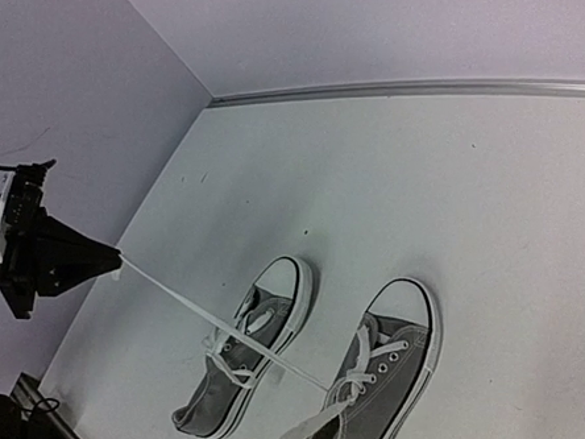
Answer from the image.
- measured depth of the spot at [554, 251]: 17in
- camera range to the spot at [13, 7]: 27in
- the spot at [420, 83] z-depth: 27in
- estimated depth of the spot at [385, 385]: 16in
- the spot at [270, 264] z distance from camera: 23in
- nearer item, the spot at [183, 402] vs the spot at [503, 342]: the spot at [503, 342]
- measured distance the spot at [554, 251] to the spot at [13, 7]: 37in
